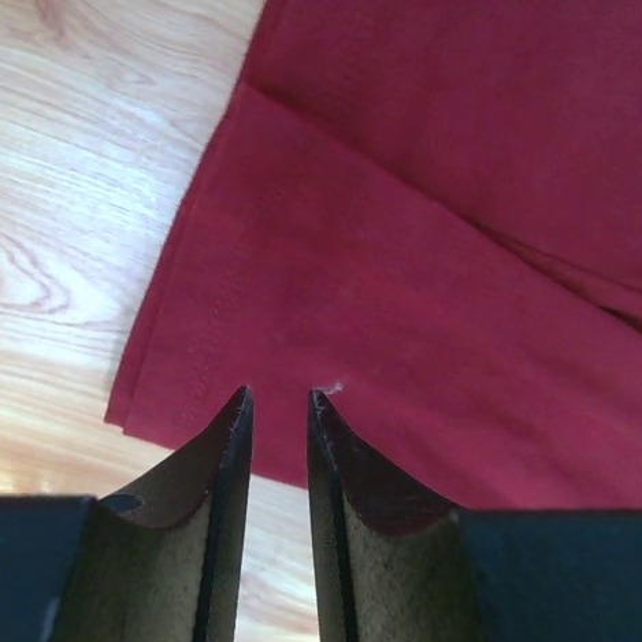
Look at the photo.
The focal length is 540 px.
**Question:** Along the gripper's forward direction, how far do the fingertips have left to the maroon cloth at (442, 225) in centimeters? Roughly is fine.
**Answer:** 5 cm

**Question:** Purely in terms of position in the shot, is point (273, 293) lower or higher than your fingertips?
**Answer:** higher

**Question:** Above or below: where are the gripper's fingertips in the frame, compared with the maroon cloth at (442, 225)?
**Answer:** below

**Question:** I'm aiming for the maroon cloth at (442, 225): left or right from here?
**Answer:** right

